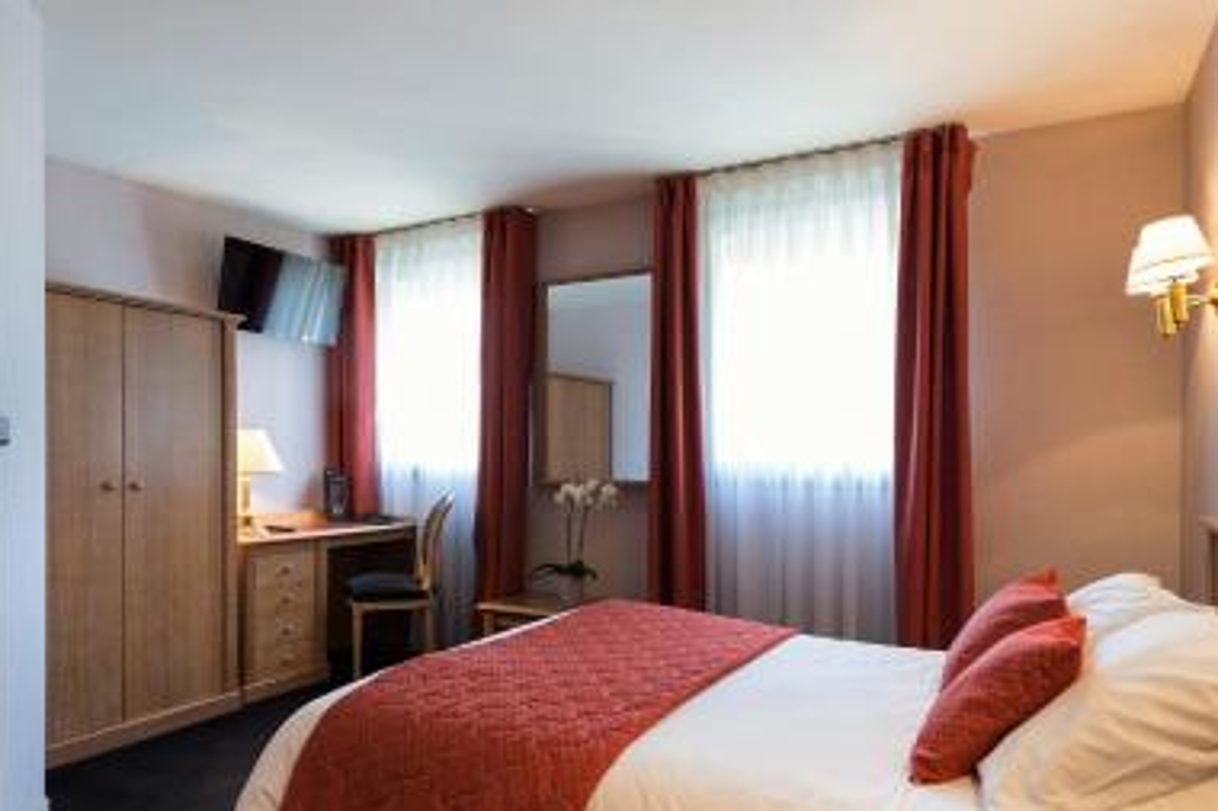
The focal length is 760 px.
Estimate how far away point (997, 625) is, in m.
1.81
